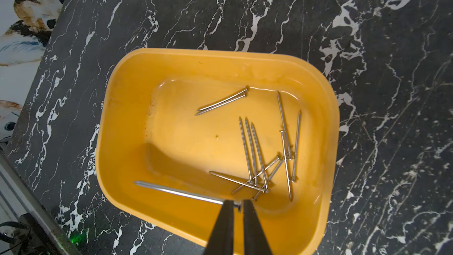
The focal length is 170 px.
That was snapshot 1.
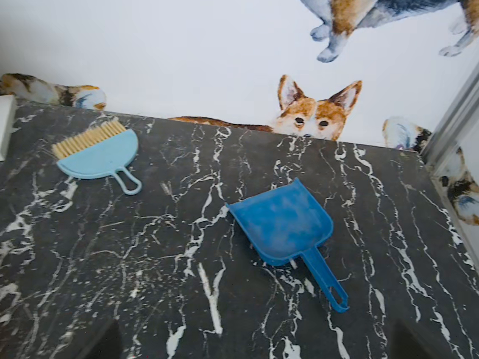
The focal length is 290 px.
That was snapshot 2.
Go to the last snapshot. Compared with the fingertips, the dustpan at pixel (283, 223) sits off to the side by 0.035 m to the right.
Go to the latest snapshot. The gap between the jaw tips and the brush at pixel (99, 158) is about 0.437 m.
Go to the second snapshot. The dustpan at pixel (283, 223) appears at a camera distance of 0.398 m.
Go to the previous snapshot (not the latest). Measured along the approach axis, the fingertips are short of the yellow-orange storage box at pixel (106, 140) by 0.110 m.
